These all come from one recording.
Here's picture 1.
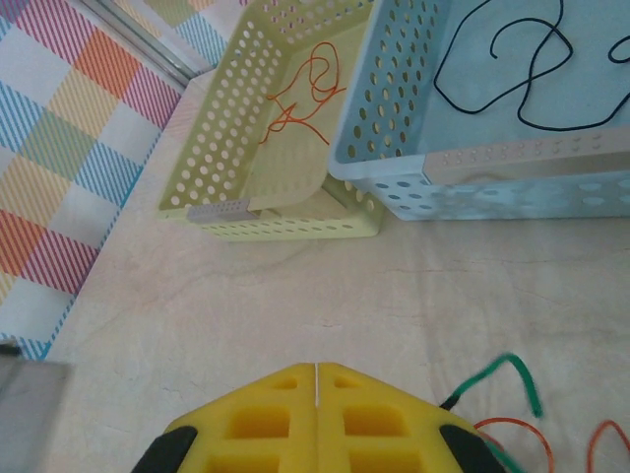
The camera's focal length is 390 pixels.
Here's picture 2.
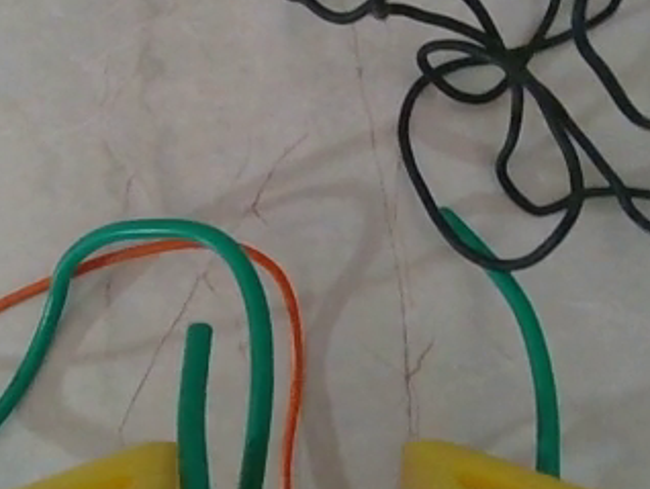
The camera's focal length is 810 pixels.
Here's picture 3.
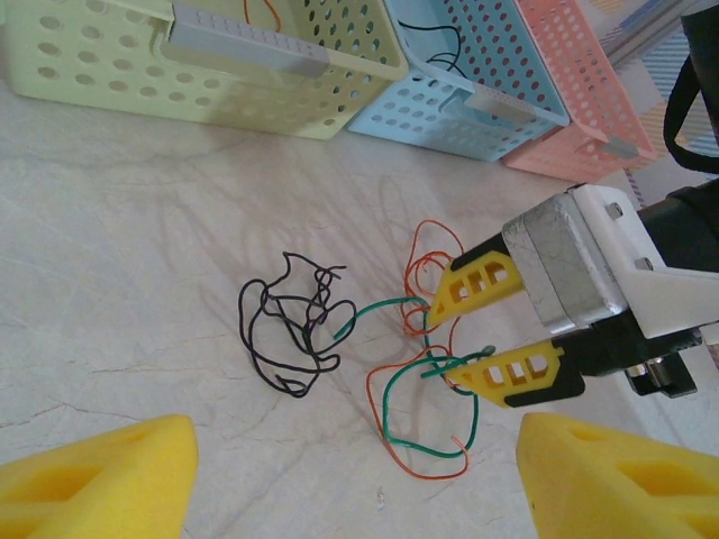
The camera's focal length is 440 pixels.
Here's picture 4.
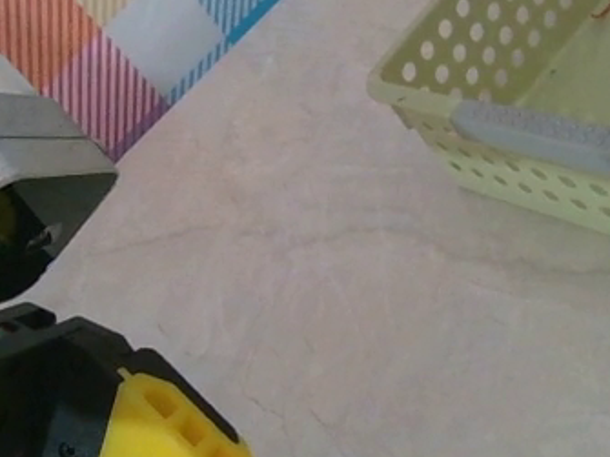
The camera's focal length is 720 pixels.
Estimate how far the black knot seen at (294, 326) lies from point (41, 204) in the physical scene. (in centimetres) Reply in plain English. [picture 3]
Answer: I'd say 13.7 centimeters.
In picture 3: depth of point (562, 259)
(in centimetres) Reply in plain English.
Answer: I'd estimate 15.0 centimeters.
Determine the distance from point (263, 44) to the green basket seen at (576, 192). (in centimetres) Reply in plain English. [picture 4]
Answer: Somewhere around 39.2 centimeters.
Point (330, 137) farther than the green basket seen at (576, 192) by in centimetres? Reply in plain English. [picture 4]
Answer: Something like 18.5 centimeters.
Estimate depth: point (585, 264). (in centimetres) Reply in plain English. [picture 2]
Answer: It's about 14.3 centimeters away.
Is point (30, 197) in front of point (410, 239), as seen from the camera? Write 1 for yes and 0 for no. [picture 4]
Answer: 1
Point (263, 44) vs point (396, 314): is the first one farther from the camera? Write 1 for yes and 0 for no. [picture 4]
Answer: 1
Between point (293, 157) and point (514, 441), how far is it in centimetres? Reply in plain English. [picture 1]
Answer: About 30.5 centimeters, straight-line.
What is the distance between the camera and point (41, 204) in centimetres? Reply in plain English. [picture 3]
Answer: Depth: 20.3 centimeters.
